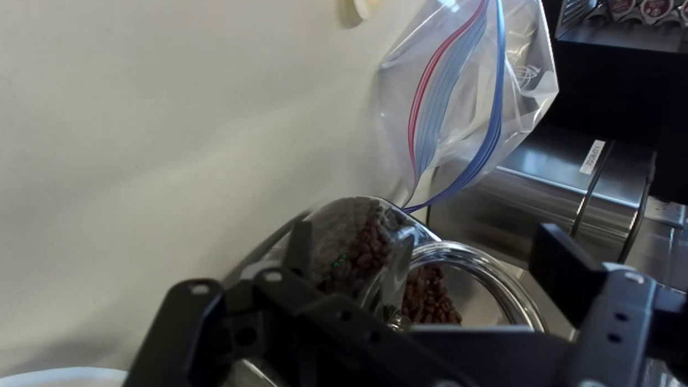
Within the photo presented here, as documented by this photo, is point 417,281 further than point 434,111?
No

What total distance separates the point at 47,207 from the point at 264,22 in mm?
141

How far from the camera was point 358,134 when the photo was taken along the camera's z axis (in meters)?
0.34

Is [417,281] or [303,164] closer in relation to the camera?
[417,281]

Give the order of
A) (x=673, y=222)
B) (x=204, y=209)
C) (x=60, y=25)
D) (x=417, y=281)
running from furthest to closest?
1. (x=673, y=222)
2. (x=417, y=281)
3. (x=204, y=209)
4. (x=60, y=25)

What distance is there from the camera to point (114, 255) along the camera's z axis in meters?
0.20

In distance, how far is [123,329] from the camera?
0.713ft

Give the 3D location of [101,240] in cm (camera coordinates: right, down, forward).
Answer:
(-11.4, 2.2, 19.2)

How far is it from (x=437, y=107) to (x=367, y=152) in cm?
7.7

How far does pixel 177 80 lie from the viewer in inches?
7.77

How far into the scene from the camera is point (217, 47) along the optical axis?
0.688ft

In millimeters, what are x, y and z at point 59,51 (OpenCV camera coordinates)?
(-109, -54, 156)

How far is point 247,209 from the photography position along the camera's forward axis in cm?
26.4

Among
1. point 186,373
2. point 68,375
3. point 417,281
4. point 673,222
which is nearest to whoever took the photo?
point 186,373

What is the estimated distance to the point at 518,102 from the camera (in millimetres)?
352

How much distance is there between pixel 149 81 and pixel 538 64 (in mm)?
332

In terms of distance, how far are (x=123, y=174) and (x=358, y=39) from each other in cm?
19.0

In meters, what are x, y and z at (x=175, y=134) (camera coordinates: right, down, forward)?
(-0.085, -0.030, 0.206)

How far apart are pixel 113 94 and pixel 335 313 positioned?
0.484 ft

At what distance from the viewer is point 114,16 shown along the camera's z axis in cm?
16.8

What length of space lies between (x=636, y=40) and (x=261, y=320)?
2.505 feet

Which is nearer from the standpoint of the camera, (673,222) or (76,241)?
(76,241)

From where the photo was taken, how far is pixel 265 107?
249mm
